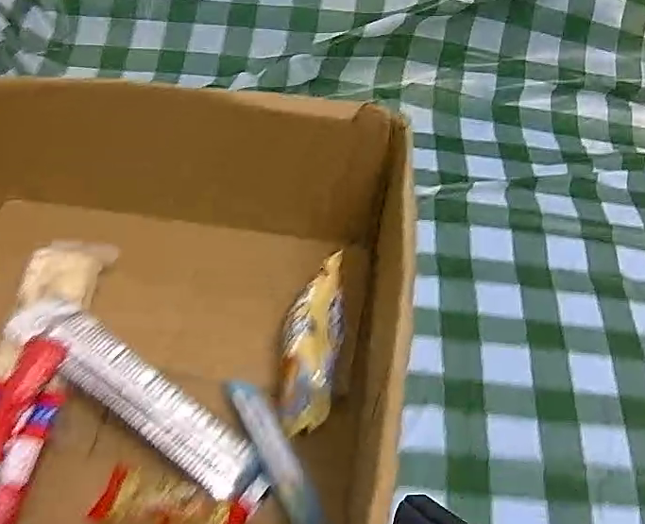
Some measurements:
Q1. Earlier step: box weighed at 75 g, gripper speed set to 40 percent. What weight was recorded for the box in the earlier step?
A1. The box was recorded as weighing 75 g.

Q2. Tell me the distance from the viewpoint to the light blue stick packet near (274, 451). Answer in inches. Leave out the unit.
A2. 13.1

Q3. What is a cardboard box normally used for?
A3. Storing or carrying things

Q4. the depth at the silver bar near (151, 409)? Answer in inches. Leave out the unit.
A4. 12.8

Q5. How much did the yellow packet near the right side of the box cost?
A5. The photo doesn't show a price, so I can't tell what it cost.

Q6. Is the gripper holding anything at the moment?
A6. Nothing can be seen in the gripper; only a small dark tip shows at the bottom edge, over the checked cloth.

